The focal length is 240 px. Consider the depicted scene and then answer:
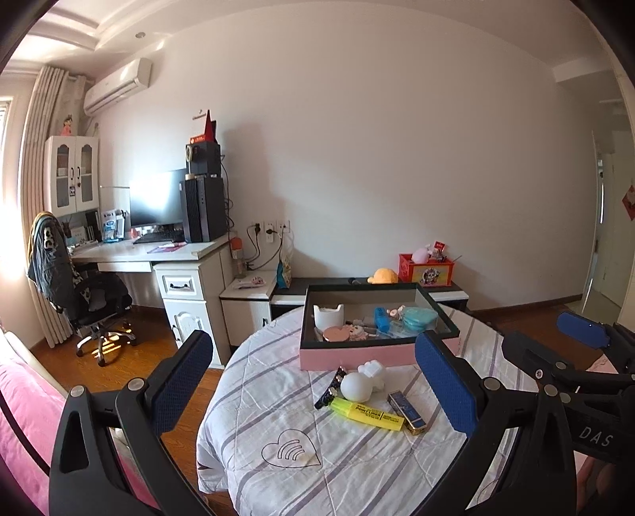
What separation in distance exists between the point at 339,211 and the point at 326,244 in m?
0.234

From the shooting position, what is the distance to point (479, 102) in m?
1.229

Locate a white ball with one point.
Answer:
[356, 388]

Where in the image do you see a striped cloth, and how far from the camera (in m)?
[277, 417], 0.279 m

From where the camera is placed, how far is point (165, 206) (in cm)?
141.6

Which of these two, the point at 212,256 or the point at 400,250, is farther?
the point at 400,250

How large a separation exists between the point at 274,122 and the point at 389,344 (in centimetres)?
150.7

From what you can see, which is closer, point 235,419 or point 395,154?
point 235,419

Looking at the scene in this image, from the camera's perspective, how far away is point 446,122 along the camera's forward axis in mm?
1315

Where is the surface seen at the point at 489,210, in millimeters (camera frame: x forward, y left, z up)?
(1450, -1336, 383)

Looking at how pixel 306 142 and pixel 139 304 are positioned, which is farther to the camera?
pixel 139 304

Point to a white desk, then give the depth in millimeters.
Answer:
(158, 252), 1144 millimeters

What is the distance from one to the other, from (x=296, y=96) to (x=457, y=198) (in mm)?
1297

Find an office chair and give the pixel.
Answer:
(79, 286)

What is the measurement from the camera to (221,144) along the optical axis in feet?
4.735

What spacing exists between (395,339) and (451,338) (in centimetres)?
10.8

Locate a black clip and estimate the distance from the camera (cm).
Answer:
(331, 391), 30.8 cm

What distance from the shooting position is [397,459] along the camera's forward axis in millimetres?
201

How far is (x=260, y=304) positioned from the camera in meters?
1.306

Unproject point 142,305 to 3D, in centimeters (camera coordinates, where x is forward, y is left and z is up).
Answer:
(189.4, 161.7, -42.6)

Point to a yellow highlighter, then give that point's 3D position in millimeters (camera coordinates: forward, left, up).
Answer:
(367, 414), at (268, -72, -199)

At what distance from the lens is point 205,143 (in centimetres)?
118.8

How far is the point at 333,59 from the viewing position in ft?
4.088
